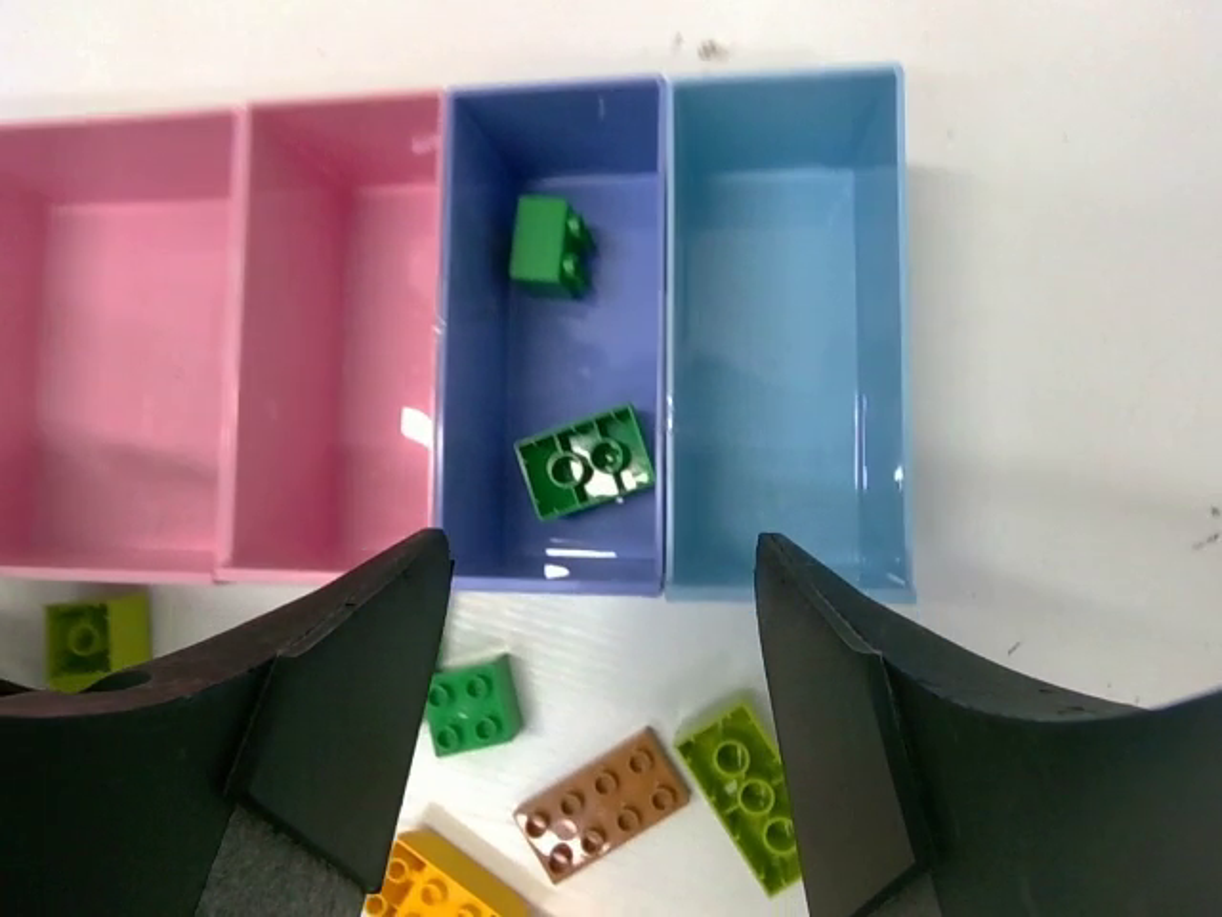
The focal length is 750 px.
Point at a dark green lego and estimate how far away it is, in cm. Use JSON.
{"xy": [587, 463], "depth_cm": 28.6}
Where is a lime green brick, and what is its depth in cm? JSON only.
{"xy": [96, 639], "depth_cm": 30.8}
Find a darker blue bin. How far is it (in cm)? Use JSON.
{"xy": [531, 363], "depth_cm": 30.9}
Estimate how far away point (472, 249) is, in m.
0.27
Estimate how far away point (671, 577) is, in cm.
23.0
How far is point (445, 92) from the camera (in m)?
0.25
